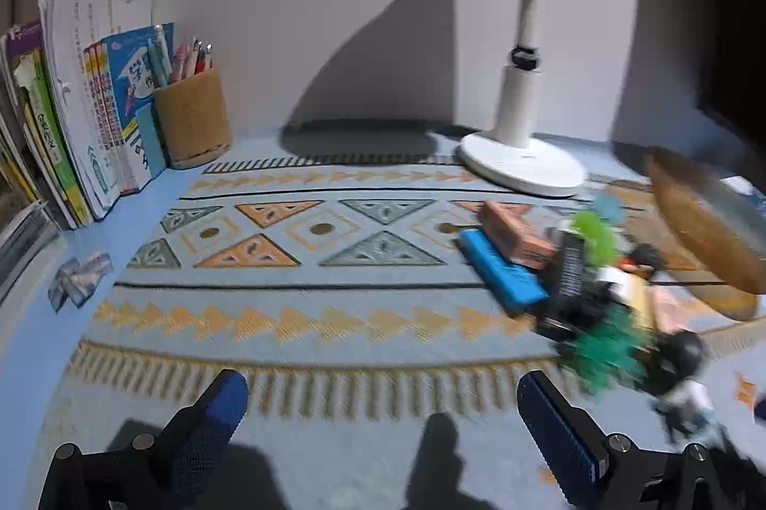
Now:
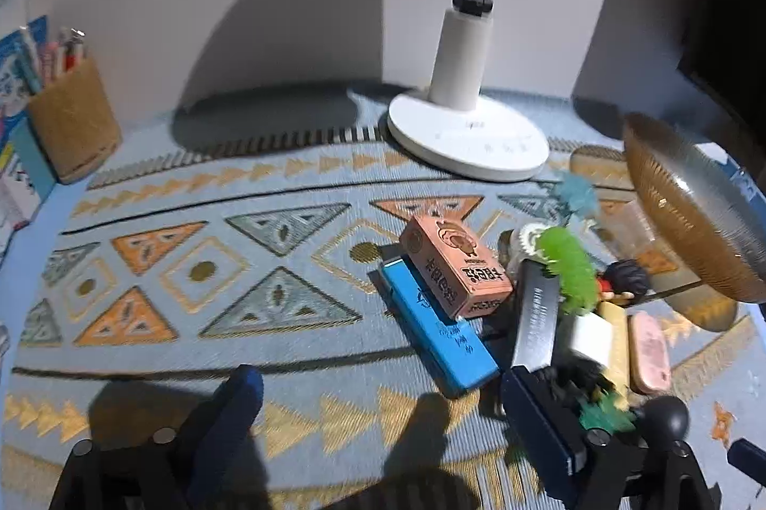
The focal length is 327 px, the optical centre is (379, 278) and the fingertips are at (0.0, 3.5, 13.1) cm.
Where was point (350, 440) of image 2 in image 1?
[437, 335]
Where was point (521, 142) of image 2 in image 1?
[565, 171]
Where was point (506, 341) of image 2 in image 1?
[552, 281]
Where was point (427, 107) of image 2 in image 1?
[491, 143]
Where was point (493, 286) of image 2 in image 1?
[541, 243]
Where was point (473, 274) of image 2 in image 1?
[527, 233]
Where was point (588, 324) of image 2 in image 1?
[612, 273]
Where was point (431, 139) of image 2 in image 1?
[495, 164]
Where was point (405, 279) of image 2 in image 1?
[478, 239]
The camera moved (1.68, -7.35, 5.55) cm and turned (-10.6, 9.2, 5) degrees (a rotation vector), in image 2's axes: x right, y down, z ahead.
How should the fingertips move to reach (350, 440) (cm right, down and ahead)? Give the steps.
Same point in image 1: (437, 335)
Lens distortion: too large to triangulate
Depth ≈ 12.9 cm
Right of the camera ≈ -1.2 cm
Down from the camera ≈ 7.0 cm
Offset = (right, down, depth) - fingertips = (-1.2, 7.0, 12.9) - (0.0, 3.5, 13.1) = (-1.2, 3.5, -0.2) cm
Is that point where the fingertips would close? no
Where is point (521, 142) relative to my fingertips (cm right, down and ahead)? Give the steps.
Same point in image 1: (565, 171)
Lens distortion: too large to triangulate
Depth ≈ 26.0 cm
Right of the camera ≈ 13.0 cm
Down from the camera ≈ -12.5 cm
Offset = (right, down, depth) - fingertips = (13.0, -12.5, 26.0) - (0.0, 3.5, 13.1) = (13.0, -16.0, 12.9) cm
Is that point where the fingertips would close? no
